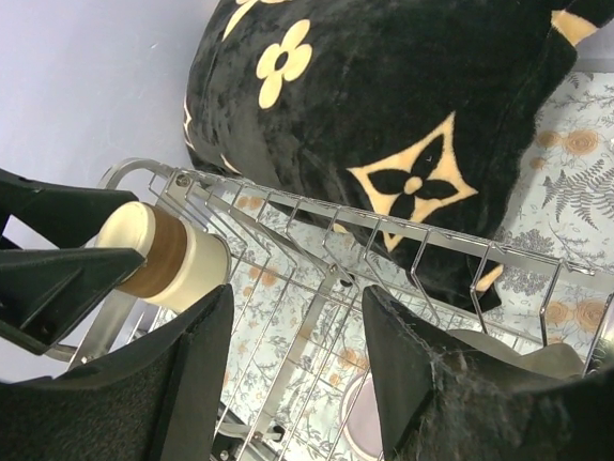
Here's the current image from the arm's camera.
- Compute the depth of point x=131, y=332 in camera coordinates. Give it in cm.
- I'd say 92.7 cm.
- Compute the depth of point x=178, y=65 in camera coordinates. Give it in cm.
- I'd say 84.3 cm.
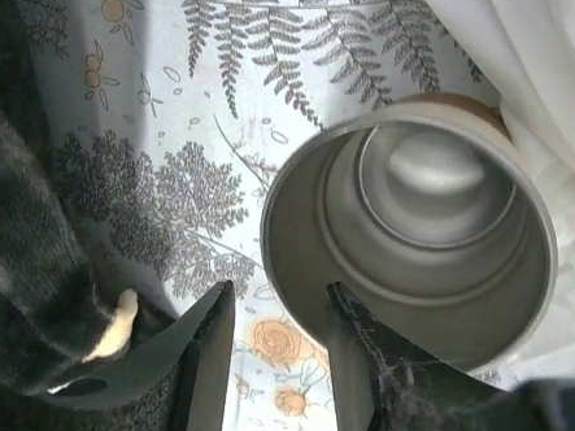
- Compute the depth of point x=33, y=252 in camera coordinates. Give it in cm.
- I'd say 20.5 cm.
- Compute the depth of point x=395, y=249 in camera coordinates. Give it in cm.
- I'd say 18.8 cm.
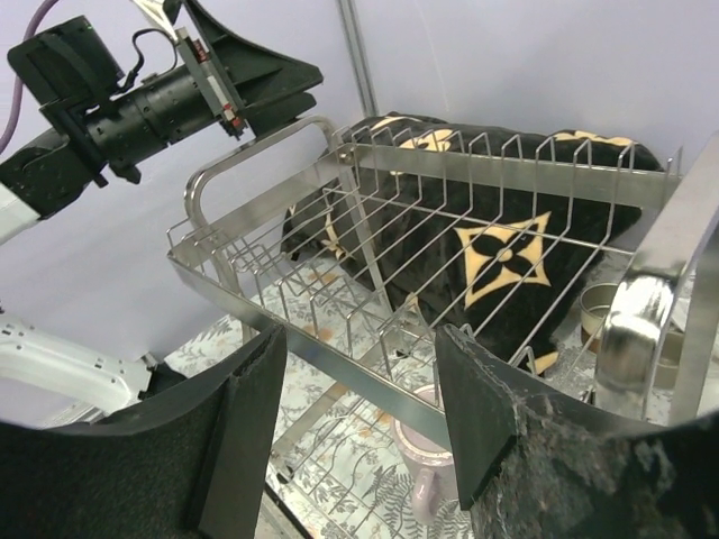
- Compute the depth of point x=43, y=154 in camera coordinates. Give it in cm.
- I'd say 38.7 cm.
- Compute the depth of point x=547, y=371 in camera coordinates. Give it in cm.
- I'd say 63.5 cm.
